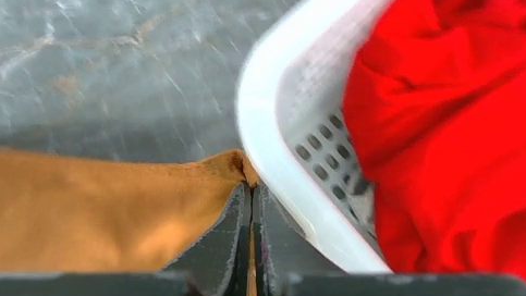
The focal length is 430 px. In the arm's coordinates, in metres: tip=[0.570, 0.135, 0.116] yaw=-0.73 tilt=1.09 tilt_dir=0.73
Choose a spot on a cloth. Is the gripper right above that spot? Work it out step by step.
Cloth: at (476, 103)
Going straight down, the gripper lands at: (216, 210)
Offset right in the image ≈ 0.110 m
Offset up in the image ≈ 0.046 m
Image right, in the arm's axes = (cos(yaw), sin(yaw)) = (cos(-0.73), sin(-0.73)) = (0.745, -0.667)
Image up, in the arm's axes = (-sin(yaw), cos(yaw)) = (0.667, 0.745)
Move = offset right · image right + offset up · image up = 0.110 · (0.745, -0.667) + 0.046 · (0.667, 0.745) = (0.113, -0.039) m
Target = tip + move = (0.570, 0.135) + (0.113, -0.039) = (0.683, 0.096) m
Distance to move = √(0.113² + (-0.039)²) = 0.120 m
Lined up (within 0.02 m)? 0.120 ≥ 0.02, so no
